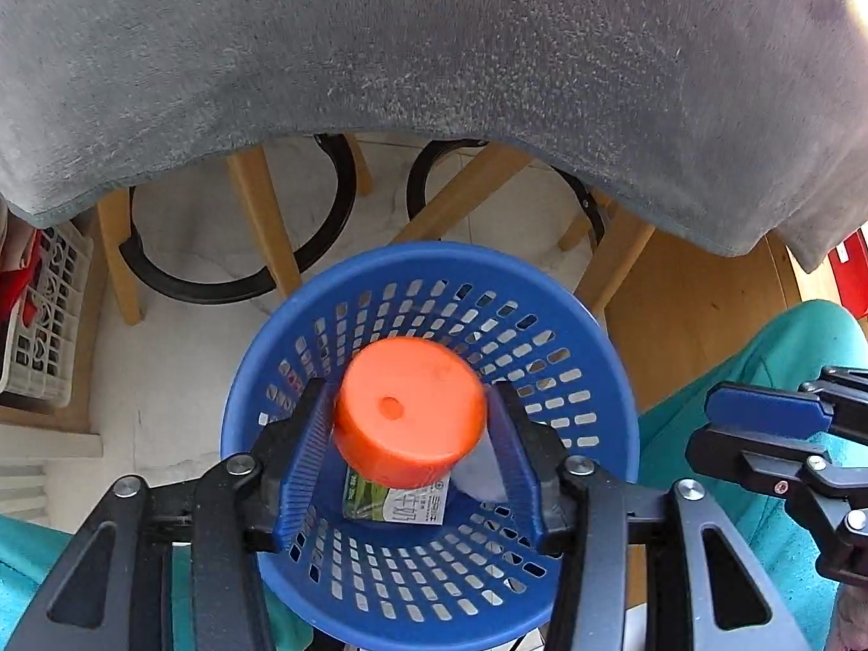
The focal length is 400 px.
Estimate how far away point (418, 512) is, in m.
0.360
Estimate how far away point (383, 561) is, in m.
0.280
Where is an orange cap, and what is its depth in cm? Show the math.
Location: (410, 412)
Edge pixels: (338, 395), (482, 431)
Apparent size = sqrt((482 - 338)^2 + (431 - 395)^2) = 148 px
Real size: about 4.1 cm
Depth = focal length * real size / apparent size = 400 * 4.1 / 148 = 11.1 cm
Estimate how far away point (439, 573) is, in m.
0.253
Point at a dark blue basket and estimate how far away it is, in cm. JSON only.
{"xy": [463, 586], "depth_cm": 22.4}
